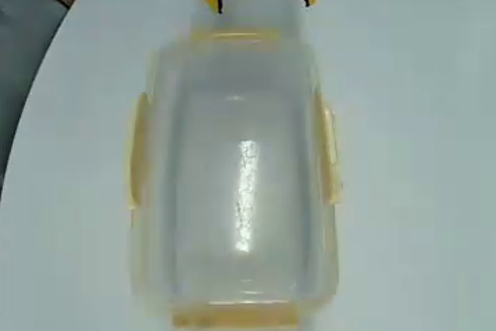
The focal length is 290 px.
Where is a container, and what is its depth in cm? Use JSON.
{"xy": [234, 148], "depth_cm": 23.4}
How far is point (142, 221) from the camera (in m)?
0.218
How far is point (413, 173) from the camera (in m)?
0.237
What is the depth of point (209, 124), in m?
0.237
